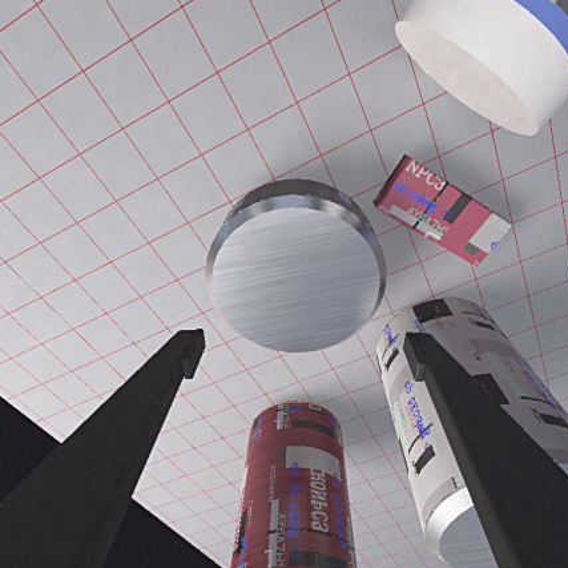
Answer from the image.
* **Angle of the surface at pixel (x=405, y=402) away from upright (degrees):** 0°
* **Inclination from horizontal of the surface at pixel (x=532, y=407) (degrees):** 90°
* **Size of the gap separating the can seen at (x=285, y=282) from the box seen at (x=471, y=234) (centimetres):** 0.6 centimeters
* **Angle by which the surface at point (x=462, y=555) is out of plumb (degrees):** 90°
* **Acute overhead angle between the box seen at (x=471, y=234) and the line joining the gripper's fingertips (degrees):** 29°
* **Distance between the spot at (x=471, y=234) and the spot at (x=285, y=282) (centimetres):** 9.6 centimeters
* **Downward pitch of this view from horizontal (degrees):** 60°
